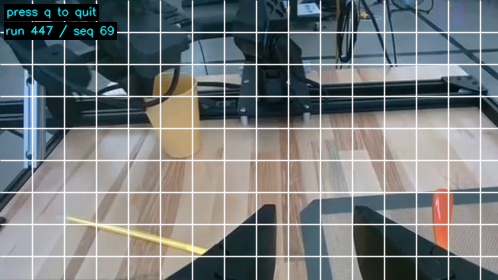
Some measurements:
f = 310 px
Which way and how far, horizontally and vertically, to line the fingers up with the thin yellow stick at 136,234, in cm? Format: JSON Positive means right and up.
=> {"right_cm": -18.5, "up_cm": -14.7}
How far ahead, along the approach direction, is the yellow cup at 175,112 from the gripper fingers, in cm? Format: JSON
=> {"estimate_cm": 31.6}
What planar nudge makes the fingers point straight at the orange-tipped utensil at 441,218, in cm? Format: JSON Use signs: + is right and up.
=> {"right_cm": 10.9, "up_cm": -6.6}
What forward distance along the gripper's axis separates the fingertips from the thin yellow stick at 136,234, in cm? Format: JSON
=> {"estimate_cm": 21.4}
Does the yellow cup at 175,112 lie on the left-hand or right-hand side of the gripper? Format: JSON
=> {"estimate": "left"}
